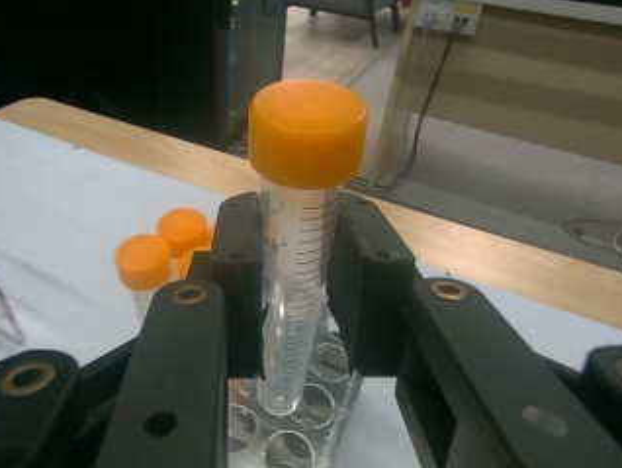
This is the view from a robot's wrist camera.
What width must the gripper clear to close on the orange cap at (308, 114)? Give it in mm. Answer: ~18 mm.
